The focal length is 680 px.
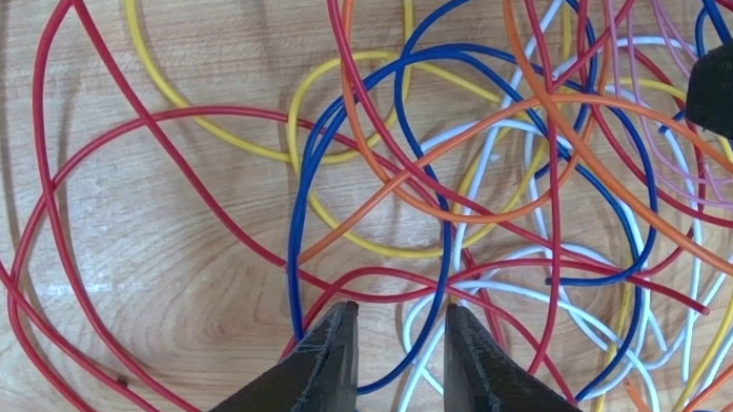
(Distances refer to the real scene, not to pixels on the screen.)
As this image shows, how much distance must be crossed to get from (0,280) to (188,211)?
0.043 meters

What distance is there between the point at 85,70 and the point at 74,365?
6.9 cm

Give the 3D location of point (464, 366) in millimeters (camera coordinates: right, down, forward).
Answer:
(15, 25, 105)

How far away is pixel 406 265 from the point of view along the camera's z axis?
0.180 metres

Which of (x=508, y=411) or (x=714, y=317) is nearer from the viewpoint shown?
(x=508, y=411)

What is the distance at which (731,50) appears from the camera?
11.7cm

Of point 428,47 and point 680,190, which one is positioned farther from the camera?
point 680,190

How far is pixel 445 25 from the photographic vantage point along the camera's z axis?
175 millimetres

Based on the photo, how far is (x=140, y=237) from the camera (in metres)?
0.164

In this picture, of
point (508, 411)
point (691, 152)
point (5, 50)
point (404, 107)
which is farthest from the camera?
point (691, 152)

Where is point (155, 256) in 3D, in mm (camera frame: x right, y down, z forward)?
(-50, 12, 166)

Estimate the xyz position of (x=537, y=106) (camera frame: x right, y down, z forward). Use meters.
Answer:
(0.046, -0.026, 0.182)

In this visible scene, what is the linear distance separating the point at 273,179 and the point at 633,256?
0.105 m

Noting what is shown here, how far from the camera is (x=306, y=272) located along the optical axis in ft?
0.571

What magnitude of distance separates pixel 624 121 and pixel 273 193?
0.321 ft

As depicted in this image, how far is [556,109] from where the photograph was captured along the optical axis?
0.575ft

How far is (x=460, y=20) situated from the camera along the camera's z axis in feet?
0.576

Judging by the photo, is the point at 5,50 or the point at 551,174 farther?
the point at 551,174

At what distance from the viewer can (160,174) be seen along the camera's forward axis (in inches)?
6.45

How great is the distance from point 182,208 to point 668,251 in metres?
0.138

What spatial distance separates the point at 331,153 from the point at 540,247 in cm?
6.3

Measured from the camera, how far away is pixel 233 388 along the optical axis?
0.174m

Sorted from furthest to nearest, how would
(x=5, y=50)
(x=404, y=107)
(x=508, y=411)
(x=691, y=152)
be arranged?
(x=691, y=152) > (x=404, y=107) > (x=5, y=50) > (x=508, y=411)
